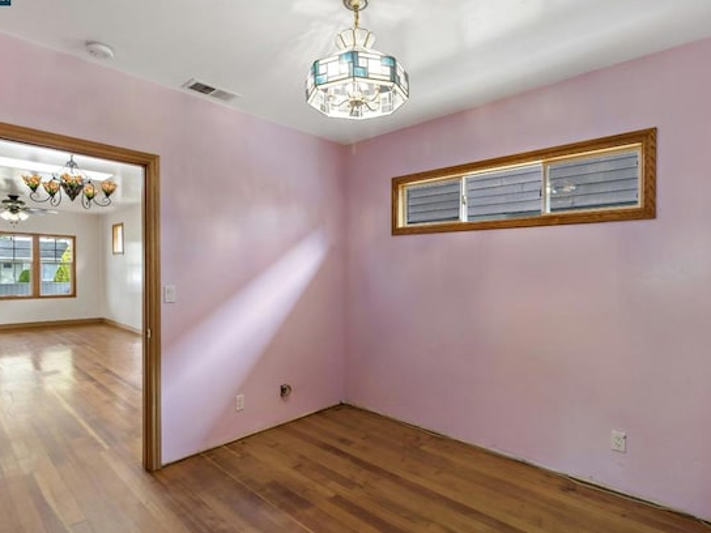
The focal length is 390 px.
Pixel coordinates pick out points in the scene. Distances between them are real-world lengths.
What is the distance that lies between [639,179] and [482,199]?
104 cm

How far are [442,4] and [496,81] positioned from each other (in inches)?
36.9

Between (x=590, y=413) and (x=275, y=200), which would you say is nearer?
(x=590, y=413)

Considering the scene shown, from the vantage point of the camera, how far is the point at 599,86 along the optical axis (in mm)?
2491

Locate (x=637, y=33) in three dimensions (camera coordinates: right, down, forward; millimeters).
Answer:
(1542, -1277, 2099)

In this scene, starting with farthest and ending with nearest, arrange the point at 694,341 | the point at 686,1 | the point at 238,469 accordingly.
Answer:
the point at 238,469
the point at 694,341
the point at 686,1

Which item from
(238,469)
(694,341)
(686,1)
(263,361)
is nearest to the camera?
(686,1)

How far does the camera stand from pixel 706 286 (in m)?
2.16

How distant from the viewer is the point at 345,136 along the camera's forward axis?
3843 mm

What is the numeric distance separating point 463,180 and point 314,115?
54.6 inches

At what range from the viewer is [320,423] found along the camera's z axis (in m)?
3.57

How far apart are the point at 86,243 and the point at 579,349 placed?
1043 centimetres

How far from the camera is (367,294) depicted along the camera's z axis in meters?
3.88

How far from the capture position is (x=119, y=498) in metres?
2.39

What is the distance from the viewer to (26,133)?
220 centimetres

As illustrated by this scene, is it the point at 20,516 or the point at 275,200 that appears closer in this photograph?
the point at 20,516

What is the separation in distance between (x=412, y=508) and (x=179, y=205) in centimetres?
257

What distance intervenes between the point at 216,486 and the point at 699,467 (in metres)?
2.91

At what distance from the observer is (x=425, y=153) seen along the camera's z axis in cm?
341

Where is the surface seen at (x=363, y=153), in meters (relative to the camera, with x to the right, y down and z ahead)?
(0.09, -1.15, 3.92)

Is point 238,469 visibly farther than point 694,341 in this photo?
Yes

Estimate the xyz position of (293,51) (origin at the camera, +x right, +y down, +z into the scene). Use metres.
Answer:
(-0.37, -1.29, 2.32)

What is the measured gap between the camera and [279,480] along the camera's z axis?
2617mm
